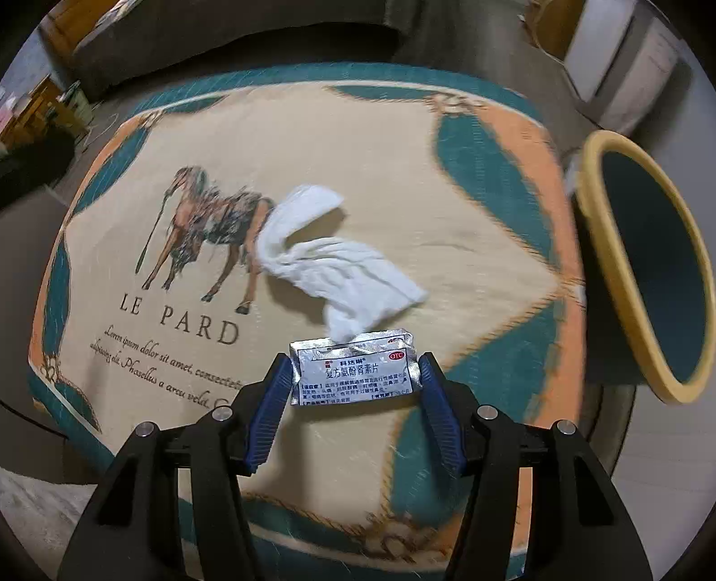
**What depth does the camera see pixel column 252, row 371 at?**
Maybe 13.2 cm.

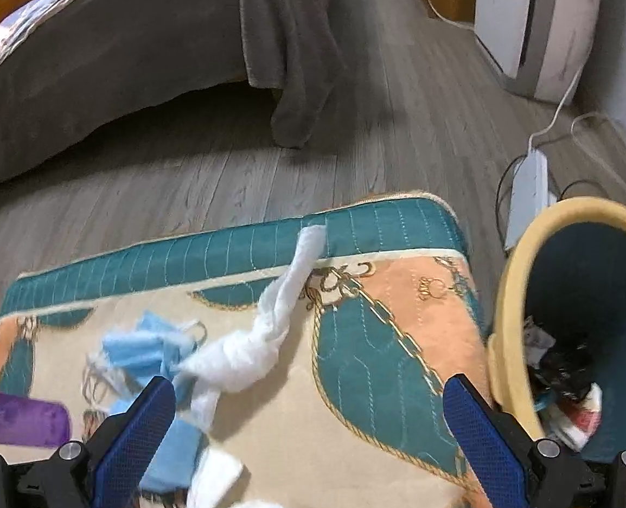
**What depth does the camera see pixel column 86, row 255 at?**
Maybe 62.0 cm.

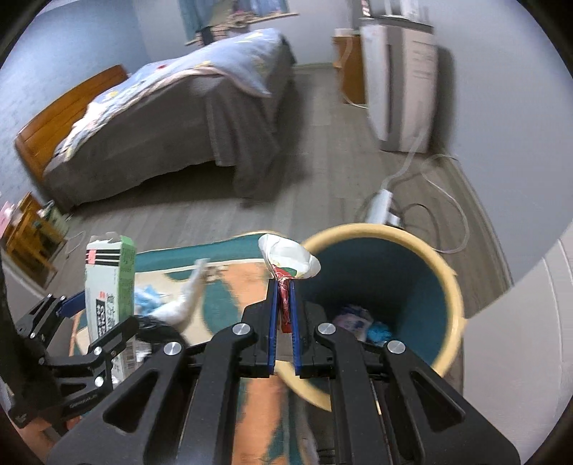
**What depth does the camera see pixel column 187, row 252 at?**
Maybe 36.9 cm.

